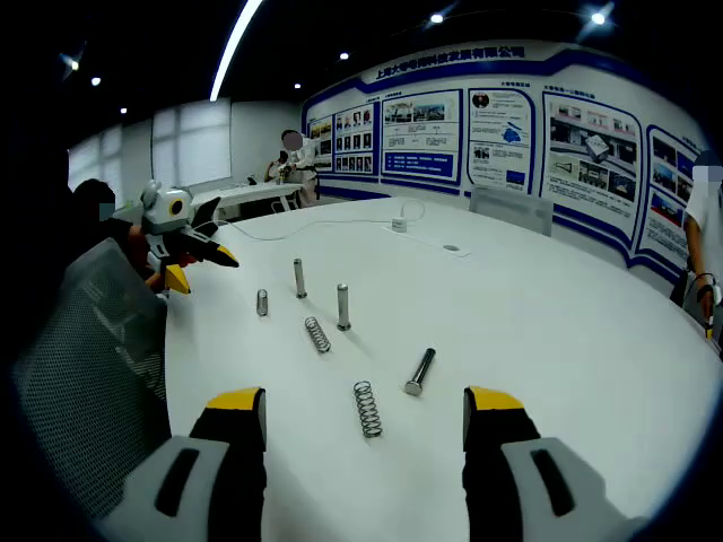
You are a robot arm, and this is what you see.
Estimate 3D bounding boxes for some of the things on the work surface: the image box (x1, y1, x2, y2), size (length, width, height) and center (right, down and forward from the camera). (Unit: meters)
- metal pin: [404, 348, 436, 396]; [0.053, 0.016, 0.015]; [0.059, 0.097, 0.208] m

